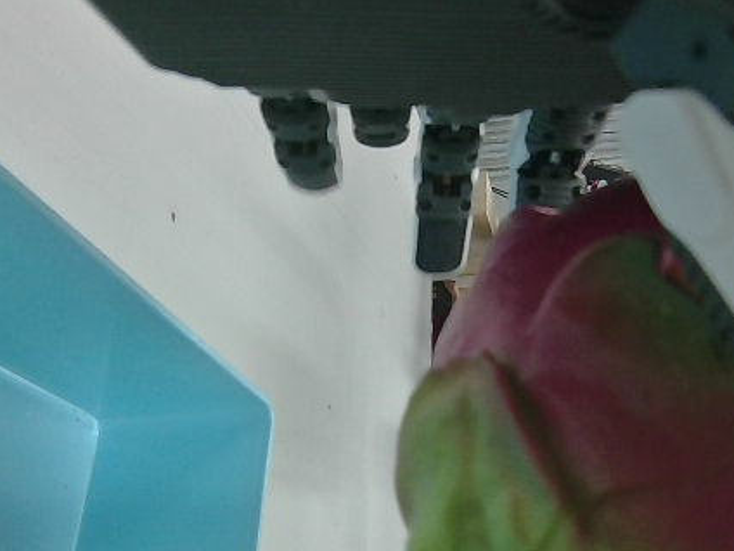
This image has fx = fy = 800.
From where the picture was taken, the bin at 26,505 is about 386 mm away.
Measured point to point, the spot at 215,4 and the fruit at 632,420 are 70 mm apart.
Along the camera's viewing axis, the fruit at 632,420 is 101 mm out.
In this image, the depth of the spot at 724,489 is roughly 95 mm.
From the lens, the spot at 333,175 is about 204 mm away.
